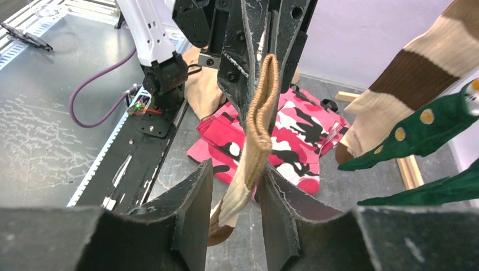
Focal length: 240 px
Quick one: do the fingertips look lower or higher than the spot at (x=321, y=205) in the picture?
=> higher
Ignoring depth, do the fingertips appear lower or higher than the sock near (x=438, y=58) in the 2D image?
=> lower
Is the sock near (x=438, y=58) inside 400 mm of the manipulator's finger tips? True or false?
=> true
